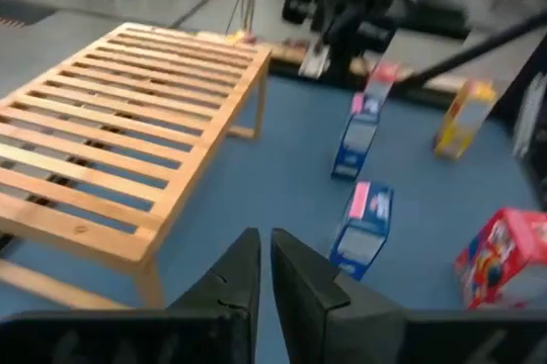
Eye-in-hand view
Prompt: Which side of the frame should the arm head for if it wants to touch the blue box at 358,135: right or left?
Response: Right.

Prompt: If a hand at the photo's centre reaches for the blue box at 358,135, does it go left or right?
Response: Right.

